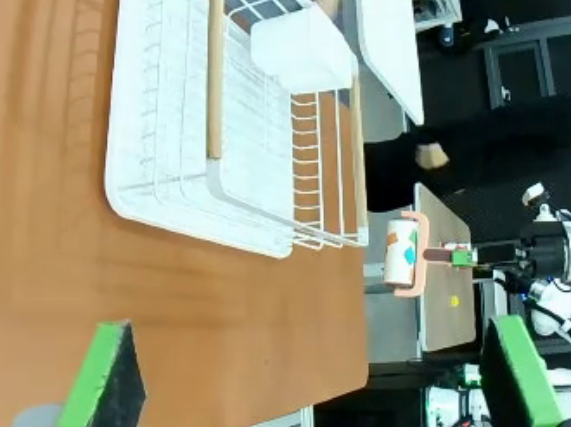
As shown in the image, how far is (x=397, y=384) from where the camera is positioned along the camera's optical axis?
1.849m

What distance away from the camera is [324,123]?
1.158 metres

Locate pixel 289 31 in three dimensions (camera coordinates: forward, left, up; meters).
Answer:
(0.896, -0.006, 0.266)

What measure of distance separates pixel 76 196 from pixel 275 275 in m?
0.411

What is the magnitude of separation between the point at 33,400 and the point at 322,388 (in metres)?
0.627

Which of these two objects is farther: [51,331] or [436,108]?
[436,108]

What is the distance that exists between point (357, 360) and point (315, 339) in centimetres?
21.2

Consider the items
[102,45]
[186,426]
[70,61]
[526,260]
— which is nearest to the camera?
[70,61]

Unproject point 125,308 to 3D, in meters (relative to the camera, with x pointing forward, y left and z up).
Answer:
(0.603, 0.158, -0.095)

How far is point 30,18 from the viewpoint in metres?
0.515

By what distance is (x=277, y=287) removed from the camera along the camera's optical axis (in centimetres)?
90.9

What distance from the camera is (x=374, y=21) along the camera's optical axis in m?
1.481

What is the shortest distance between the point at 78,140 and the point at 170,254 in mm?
176

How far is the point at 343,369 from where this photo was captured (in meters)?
1.127

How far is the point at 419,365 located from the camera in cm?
190.0

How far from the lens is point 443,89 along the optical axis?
337.4 cm

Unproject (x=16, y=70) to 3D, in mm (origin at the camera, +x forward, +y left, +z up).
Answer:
(499, 234, 120)

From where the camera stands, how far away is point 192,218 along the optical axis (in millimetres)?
724

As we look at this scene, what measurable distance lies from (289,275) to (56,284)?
18.89 inches

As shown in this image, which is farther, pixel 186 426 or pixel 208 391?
pixel 208 391

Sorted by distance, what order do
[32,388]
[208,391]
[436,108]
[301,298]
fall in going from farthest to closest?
[436,108] > [301,298] > [208,391] > [32,388]

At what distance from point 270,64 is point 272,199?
20.4cm
